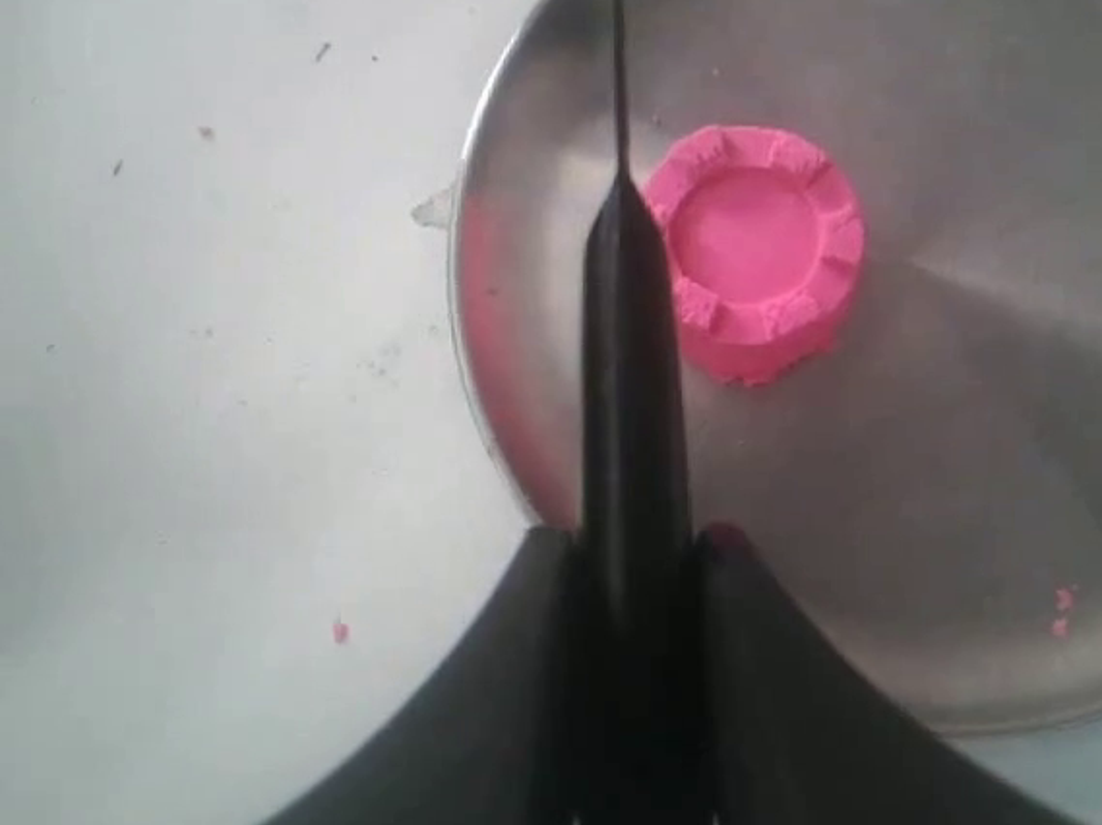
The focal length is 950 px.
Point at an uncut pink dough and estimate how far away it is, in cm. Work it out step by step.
Location: (758, 250)
Endpoints: (733, 127), (793, 365)
Apparent span = √((793 - 733)² + (365 - 127)²) = 245 px
Actual span ≈ 7.0 cm
Depth = focal length × actual span / apparent span = 950 × 7.0 / 245 = 27.1 cm
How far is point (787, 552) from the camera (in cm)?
26.9
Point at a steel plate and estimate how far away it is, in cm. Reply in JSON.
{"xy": [1087, 361], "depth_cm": 27.7}
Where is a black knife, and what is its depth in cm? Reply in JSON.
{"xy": [624, 324], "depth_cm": 12.9}
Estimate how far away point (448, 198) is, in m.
0.31
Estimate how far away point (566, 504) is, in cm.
27.4
